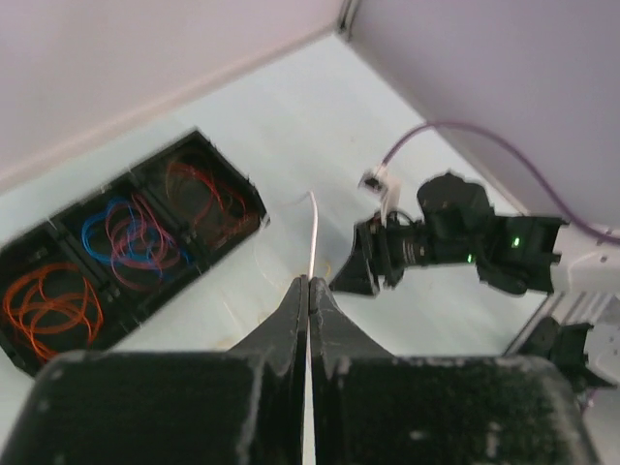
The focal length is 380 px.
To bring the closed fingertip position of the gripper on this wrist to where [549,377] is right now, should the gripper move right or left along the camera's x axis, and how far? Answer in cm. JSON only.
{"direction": "right", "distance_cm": 2.2}

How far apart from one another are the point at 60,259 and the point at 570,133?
0.877 metres

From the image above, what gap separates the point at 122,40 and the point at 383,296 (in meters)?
0.560

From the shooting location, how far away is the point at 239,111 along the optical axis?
2.372 feet

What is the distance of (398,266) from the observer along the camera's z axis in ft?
1.653

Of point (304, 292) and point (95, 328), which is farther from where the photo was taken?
point (95, 328)

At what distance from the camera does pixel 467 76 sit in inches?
30.16

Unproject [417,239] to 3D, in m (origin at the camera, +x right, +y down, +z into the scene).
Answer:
(0.132, 0.010, 0.470)

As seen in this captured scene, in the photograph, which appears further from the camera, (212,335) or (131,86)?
(131,86)

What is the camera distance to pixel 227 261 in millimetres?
601

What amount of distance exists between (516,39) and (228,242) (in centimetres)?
61.3

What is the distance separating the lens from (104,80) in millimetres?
581

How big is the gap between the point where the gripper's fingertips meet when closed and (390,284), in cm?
37.7

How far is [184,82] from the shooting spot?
2.310 ft

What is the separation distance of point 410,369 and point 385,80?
2.911 ft

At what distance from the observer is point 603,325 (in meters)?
0.494

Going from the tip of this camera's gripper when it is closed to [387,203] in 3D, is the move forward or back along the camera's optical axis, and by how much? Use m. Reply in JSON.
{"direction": "forward", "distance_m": 0.348}

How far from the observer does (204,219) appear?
596 millimetres

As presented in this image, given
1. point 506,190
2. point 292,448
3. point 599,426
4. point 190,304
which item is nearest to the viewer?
point 292,448

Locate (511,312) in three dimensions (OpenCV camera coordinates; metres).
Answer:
(0.360, 0.146, 0.672)

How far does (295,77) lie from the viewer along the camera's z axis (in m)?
0.786

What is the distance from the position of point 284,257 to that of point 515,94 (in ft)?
1.772

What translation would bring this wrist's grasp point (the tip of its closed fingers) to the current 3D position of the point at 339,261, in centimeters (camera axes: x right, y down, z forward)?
(5.0, 3.3, 49.3)

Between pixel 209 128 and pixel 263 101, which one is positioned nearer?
pixel 209 128

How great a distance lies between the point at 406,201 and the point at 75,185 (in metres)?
0.572

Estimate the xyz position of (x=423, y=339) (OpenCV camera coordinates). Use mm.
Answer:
(186, 179, 619)

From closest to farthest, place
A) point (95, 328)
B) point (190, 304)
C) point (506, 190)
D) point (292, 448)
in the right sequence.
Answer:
1. point (292, 448)
2. point (95, 328)
3. point (190, 304)
4. point (506, 190)
